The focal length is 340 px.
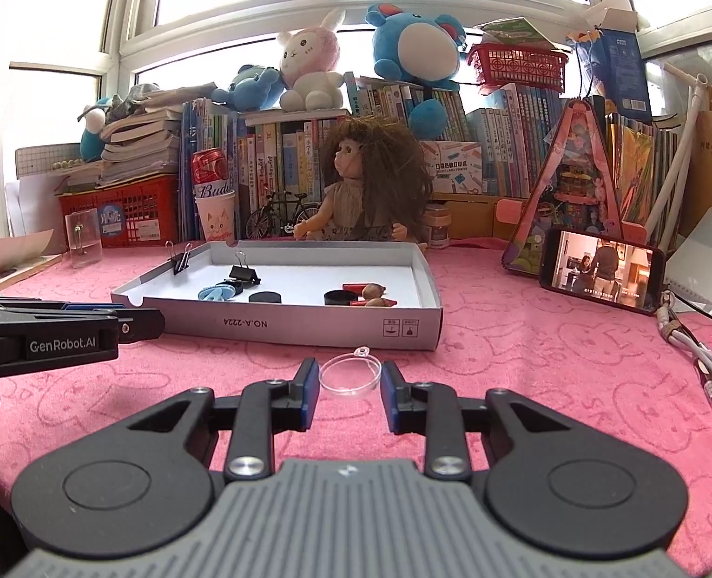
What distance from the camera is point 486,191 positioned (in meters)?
0.59

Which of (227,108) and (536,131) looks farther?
(227,108)

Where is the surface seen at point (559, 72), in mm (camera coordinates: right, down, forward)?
(426, -445, 522)

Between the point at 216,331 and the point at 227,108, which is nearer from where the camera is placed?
the point at 216,331

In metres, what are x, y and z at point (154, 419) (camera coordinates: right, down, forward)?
(-0.050, 0.032, 0.071)

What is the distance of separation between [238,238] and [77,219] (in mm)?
339

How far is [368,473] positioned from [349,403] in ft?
0.51

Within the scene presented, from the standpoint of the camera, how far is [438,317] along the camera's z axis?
0.827ft

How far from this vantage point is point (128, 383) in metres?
0.21

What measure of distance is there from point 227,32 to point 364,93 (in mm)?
467

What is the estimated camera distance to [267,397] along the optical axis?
86 mm

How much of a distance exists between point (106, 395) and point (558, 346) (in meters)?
0.35

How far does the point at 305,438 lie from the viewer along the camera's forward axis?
176 millimetres

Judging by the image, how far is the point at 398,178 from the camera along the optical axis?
19.11 inches

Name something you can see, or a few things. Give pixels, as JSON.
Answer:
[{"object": "clear lid", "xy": [350, 376]}]

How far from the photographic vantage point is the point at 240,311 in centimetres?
26.1

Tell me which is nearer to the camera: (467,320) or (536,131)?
(467,320)

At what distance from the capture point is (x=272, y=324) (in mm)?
263
